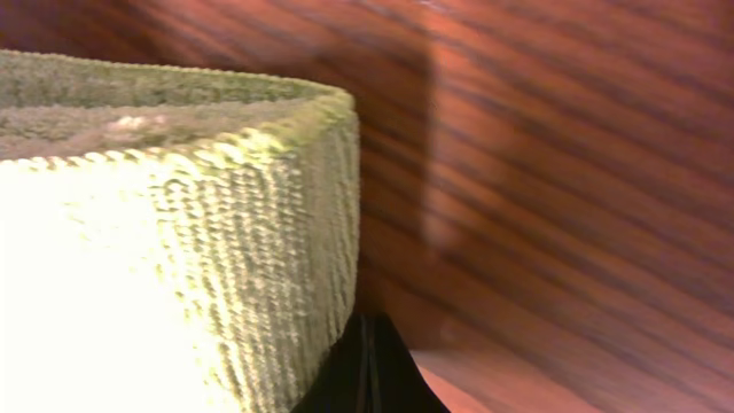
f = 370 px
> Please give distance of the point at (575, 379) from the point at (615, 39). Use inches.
3.0
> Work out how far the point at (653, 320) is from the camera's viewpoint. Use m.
0.080
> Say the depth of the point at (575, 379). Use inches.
3.5
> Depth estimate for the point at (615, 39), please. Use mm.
67
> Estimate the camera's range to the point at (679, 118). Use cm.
6.9
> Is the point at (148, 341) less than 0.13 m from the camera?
Yes.
